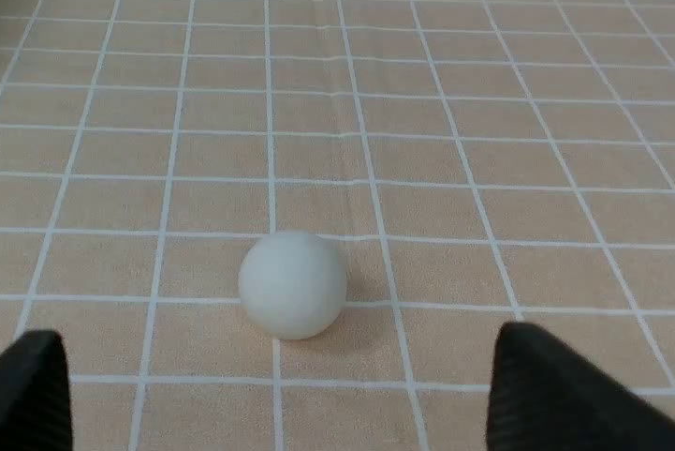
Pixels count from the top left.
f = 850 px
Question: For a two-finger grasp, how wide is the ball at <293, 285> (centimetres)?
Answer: Roughly 4.0 cm.

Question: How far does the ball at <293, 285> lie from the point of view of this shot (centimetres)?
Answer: Its depth is about 29.7 cm.

